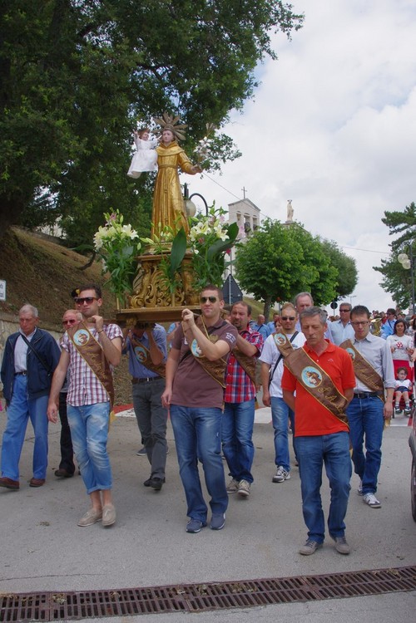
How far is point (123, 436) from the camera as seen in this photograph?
963cm

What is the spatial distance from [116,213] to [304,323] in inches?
93.2

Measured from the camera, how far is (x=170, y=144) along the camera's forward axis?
6895 millimetres

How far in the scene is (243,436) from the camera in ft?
20.9

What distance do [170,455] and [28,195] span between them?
27.3 ft

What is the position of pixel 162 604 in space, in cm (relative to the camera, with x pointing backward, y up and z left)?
(-390, -180, 28)

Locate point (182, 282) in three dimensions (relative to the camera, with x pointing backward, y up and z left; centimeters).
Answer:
(-579, 26, 23)

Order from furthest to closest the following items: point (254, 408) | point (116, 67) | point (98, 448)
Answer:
point (116, 67) → point (254, 408) → point (98, 448)

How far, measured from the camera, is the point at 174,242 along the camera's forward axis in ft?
18.1

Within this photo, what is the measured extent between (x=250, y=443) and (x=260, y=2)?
12870 millimetres

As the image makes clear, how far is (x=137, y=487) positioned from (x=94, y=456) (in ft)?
5.21

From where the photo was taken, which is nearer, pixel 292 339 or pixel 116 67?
pixel 292 339

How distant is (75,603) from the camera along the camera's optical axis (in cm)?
388

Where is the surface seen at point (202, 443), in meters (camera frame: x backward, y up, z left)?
(-5.22, -1.09, 0.04)

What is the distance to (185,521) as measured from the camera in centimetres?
554

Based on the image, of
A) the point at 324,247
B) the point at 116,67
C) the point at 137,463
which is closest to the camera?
the point at 137,463

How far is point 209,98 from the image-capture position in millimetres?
15719

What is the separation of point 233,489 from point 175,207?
9.84 feet

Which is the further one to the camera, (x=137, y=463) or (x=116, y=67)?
(x=116, y=67)

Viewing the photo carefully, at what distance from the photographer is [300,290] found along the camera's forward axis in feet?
124

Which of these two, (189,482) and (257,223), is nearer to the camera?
(189,482)

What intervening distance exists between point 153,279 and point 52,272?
49.8 ft

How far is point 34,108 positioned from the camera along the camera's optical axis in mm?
12727
